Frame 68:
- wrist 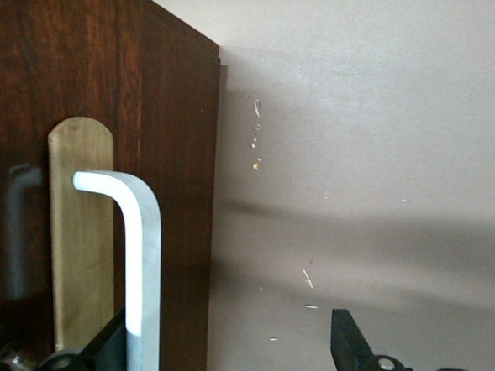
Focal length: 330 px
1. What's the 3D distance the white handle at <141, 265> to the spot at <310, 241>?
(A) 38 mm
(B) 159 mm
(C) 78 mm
B
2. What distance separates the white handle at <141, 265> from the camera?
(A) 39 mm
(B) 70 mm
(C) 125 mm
C
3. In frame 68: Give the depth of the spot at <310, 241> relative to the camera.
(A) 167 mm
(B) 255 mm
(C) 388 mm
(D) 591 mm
B
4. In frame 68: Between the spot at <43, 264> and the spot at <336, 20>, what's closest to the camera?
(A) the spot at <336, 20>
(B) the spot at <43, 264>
B
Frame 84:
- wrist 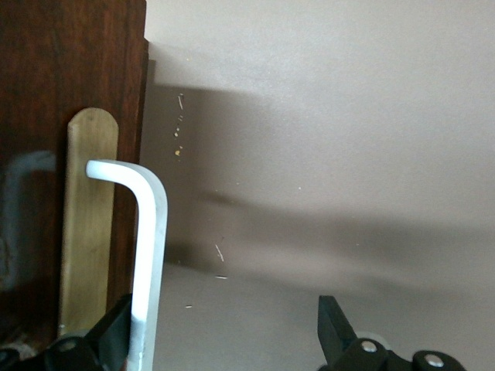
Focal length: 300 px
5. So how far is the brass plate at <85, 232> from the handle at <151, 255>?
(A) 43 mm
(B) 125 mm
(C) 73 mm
A
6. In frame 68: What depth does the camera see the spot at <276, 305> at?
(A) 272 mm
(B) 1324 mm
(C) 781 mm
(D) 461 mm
A
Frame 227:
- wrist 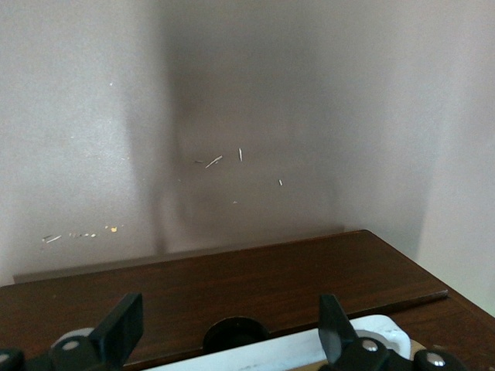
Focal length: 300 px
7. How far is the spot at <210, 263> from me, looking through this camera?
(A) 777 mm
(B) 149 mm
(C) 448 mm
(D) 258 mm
D
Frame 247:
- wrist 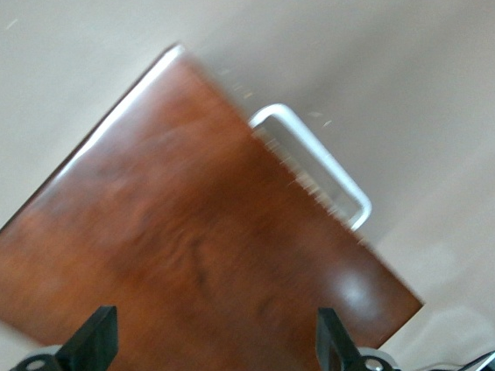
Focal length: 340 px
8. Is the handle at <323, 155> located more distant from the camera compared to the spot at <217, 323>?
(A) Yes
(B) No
A
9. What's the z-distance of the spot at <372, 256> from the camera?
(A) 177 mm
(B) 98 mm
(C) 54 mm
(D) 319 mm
D
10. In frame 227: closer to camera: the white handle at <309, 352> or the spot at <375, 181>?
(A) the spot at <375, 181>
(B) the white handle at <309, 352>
B
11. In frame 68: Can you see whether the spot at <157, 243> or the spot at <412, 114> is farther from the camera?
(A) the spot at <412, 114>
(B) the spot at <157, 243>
A
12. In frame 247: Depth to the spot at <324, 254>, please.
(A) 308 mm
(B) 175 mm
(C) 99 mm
A
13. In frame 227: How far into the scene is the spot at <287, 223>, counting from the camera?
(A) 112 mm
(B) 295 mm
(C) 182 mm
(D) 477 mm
B
